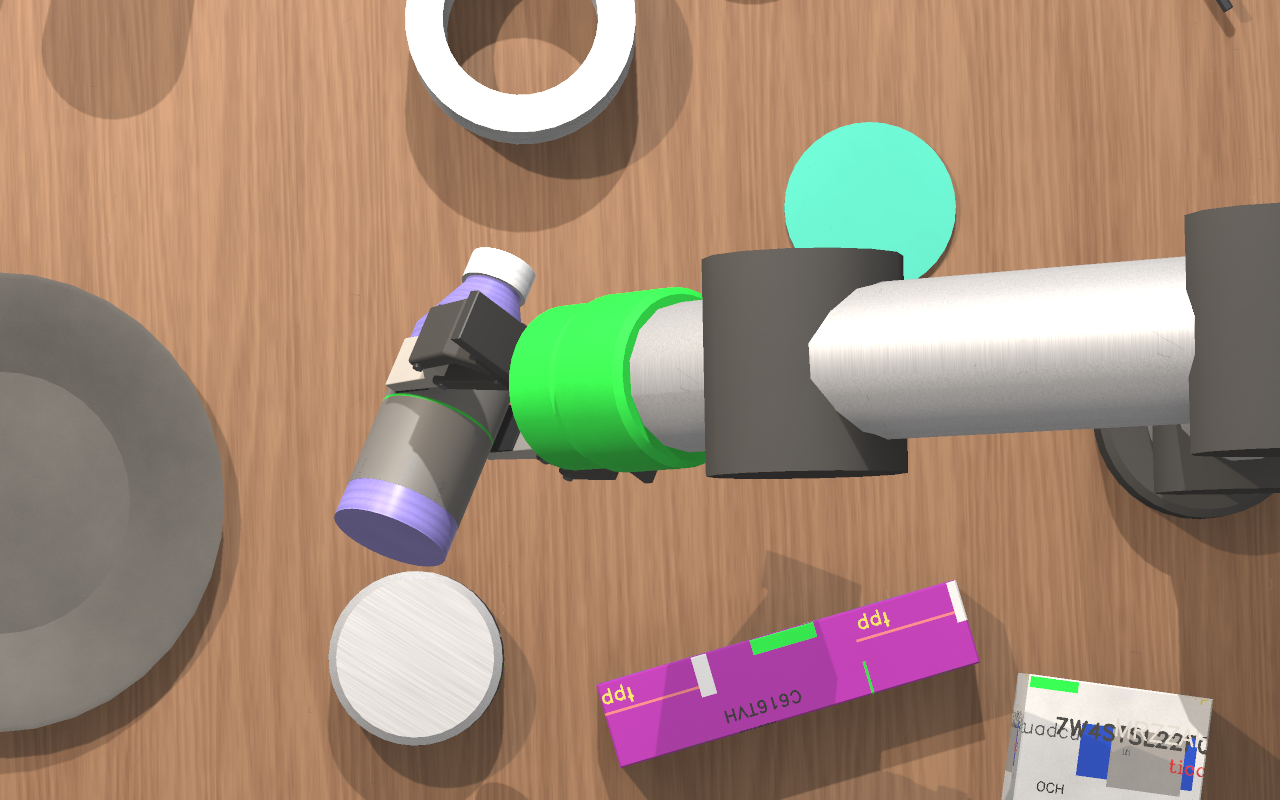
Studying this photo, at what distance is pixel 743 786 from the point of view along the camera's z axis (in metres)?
1.97

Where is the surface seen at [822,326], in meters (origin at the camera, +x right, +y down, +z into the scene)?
(0.070, -0.028, 1.531)

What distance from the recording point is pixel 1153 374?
143.7 cm

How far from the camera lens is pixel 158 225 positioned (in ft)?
6.52

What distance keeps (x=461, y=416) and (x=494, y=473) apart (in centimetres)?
27.2

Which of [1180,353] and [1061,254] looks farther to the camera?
[1061,254]

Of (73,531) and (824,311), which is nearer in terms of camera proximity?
(824,311)

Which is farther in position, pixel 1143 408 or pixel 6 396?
pixel 6 396

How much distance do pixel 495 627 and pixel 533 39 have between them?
29.6cm

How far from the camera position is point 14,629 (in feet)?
6.46

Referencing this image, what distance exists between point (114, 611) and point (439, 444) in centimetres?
32.7

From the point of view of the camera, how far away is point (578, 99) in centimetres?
194.3

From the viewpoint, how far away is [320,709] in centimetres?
197.3

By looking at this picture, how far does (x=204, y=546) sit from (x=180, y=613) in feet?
0.12

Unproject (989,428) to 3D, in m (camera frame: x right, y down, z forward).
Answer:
(0.132, 0.011, 1.504)

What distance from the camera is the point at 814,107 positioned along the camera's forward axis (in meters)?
1.99

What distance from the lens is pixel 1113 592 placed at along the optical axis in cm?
197.7

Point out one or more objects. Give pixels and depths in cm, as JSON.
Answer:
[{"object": "can", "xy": [416, 658], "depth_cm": 193.9}, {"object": "bottle", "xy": [431, 442], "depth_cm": 170.2}]
